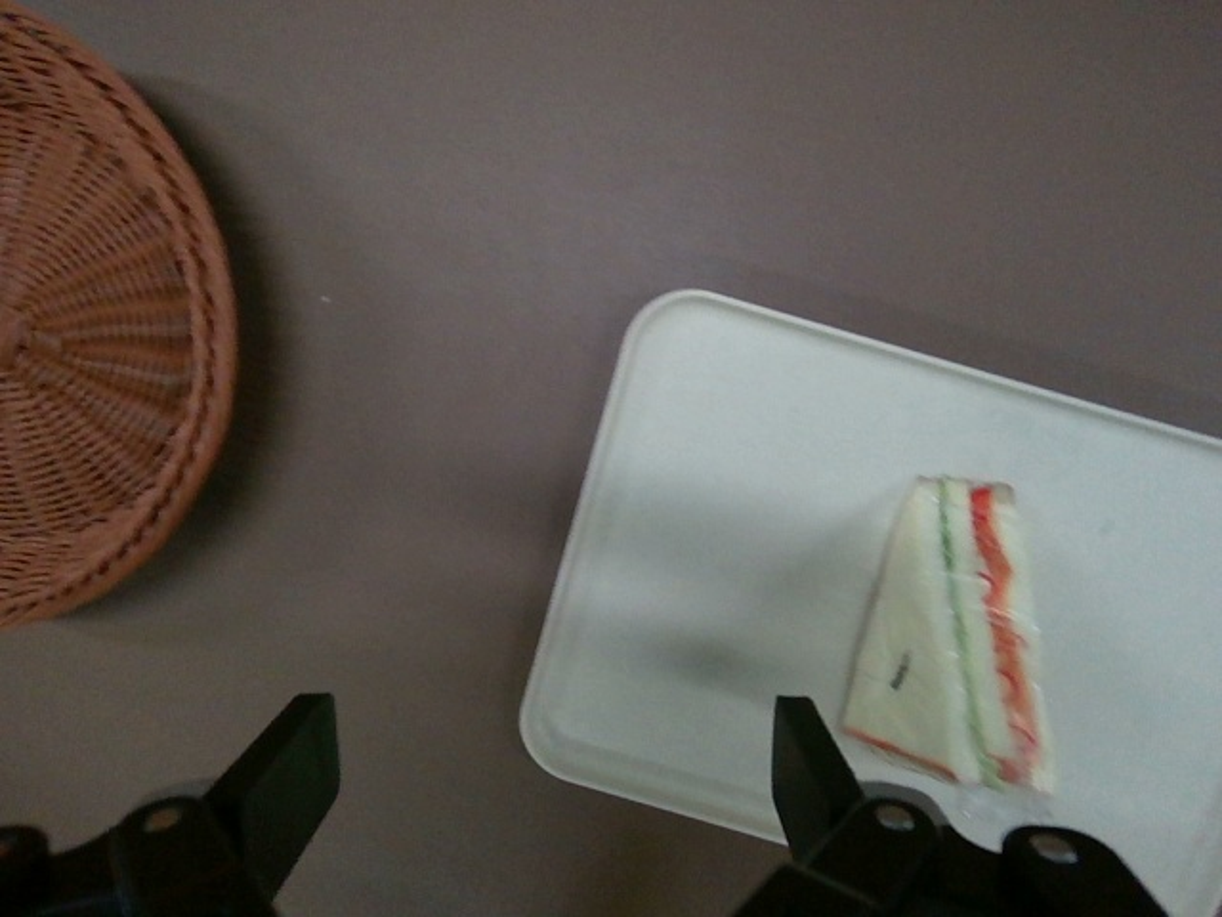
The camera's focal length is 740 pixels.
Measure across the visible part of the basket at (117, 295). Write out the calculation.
Physical span ≈ 22.6 cm
Edges: (118, 77), (118, 581)
Apparent span = 581 - 77 = 504 px
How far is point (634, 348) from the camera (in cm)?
37.0
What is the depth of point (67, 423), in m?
0.382
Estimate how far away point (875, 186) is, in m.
0.355
